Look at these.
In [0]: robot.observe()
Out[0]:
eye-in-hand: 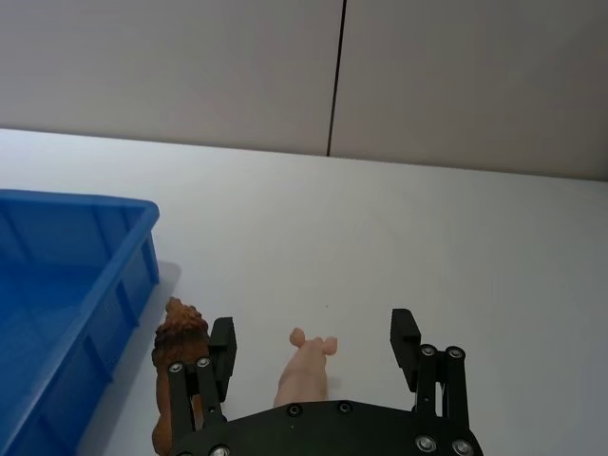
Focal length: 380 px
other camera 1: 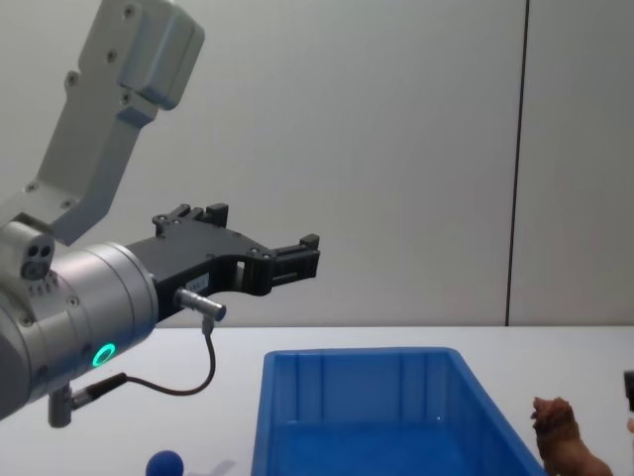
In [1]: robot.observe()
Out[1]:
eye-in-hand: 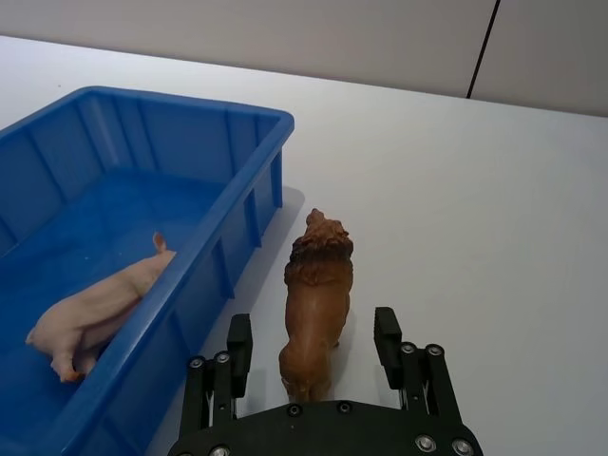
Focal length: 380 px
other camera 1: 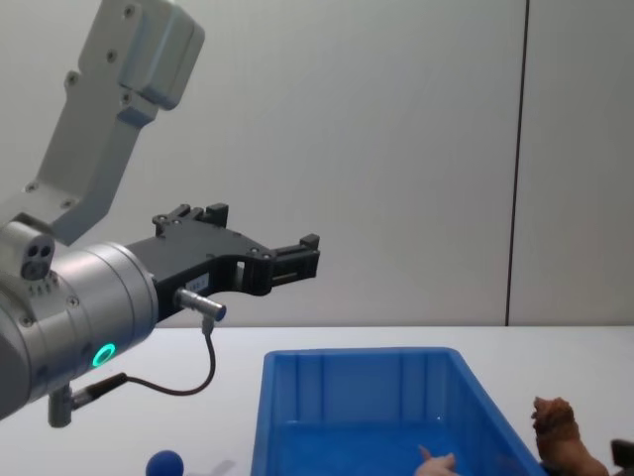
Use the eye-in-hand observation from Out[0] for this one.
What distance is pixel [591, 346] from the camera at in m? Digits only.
0.307
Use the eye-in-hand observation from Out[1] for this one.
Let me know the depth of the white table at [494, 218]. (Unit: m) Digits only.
0.302
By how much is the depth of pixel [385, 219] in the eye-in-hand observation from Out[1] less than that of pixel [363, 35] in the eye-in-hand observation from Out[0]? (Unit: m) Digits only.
0.149
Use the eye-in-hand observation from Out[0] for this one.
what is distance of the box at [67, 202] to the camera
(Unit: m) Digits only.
0.292
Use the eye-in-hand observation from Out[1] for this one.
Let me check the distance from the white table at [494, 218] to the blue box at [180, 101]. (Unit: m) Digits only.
0.264
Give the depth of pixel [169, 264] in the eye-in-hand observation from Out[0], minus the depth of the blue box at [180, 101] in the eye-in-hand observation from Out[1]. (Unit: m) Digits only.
0.071
